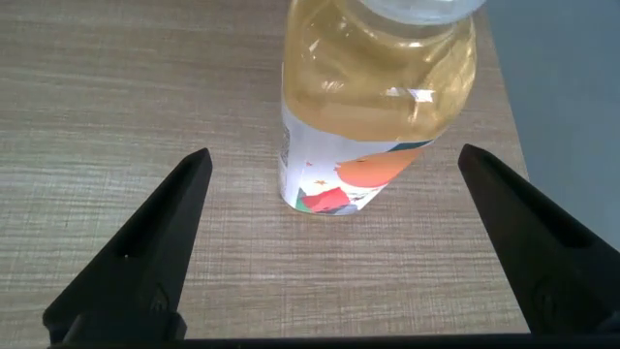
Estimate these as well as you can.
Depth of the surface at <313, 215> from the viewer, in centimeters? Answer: 22 cm, roughly.
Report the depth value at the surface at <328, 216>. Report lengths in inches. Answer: Approximately 9 in.
